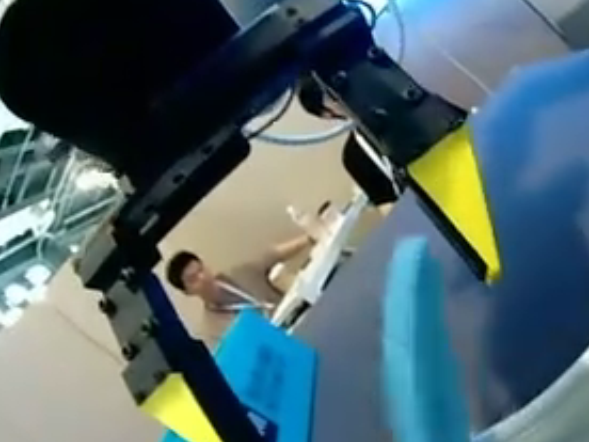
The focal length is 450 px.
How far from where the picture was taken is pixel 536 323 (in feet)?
0.85

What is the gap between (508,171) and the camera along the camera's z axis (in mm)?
489

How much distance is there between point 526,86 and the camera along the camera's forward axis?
0.69 m

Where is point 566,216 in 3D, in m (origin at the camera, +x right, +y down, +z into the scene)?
(0.213, -0.009, 0.312)

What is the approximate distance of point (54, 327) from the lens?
213.7cm

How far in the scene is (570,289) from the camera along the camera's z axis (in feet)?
0.82

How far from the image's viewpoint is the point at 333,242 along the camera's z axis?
1.87 metres

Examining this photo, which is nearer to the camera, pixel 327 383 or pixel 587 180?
pixel 587 180

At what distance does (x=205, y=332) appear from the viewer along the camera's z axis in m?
2.48

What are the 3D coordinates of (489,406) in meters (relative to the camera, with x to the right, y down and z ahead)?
(0.119, 0.117, 0.247)

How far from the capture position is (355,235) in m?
2.10

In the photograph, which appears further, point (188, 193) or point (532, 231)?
point (532, 231)

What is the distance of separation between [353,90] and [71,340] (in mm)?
2435

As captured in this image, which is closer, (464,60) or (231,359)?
(231,359)

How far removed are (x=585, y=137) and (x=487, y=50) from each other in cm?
171.7

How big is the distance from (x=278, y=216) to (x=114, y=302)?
2.27m

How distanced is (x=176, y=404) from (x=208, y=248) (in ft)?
8.37

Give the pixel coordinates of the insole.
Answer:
(430, 346)
